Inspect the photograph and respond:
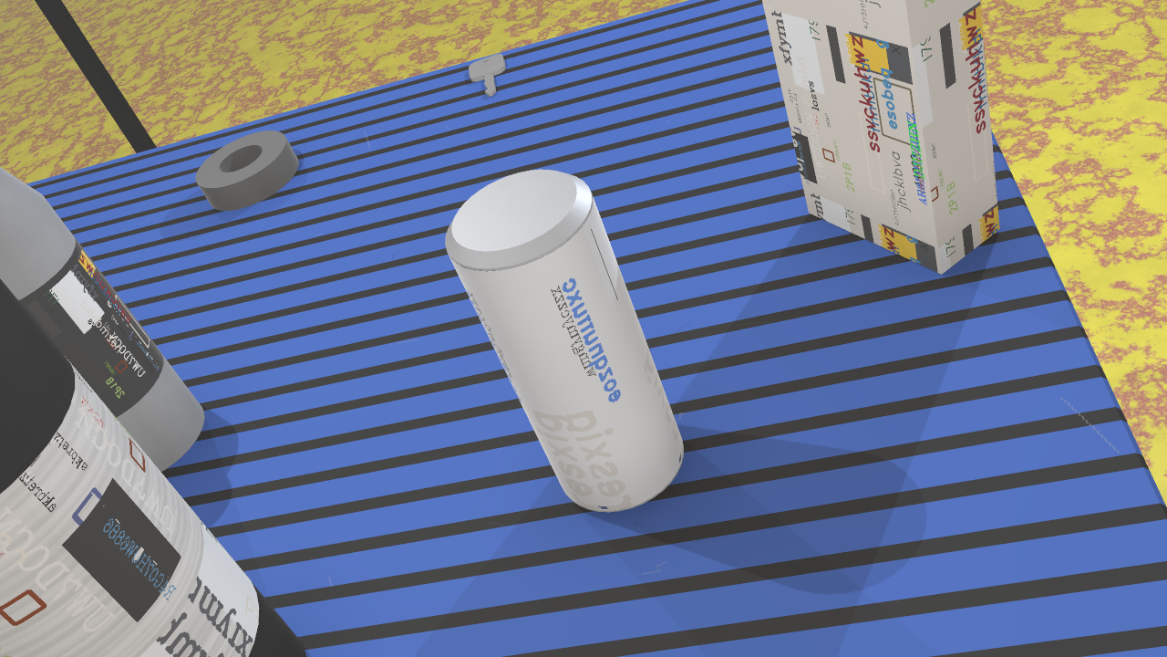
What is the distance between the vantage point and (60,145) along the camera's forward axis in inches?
119.30

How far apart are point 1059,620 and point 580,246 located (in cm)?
19.3

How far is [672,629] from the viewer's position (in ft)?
1.273

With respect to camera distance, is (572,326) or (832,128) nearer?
(572,326)

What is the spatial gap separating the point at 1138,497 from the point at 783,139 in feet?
0.950

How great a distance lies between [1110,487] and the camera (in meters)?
0.376

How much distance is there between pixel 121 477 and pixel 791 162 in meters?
0.373

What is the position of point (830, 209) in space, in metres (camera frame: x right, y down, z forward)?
(0.118, -0.057, 0.523)

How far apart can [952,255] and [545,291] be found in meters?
0.210

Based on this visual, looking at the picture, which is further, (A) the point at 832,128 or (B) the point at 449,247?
(A) the point at 832,128

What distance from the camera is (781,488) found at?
1.377 ft

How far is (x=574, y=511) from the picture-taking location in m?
0.443

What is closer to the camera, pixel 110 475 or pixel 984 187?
pixel 110 475

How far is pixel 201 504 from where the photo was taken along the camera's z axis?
20.44 inches

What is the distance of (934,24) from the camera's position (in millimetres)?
412

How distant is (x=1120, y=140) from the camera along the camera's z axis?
166.3 centimetres

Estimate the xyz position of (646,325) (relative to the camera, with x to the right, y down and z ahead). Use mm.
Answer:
(30, -2, 517)
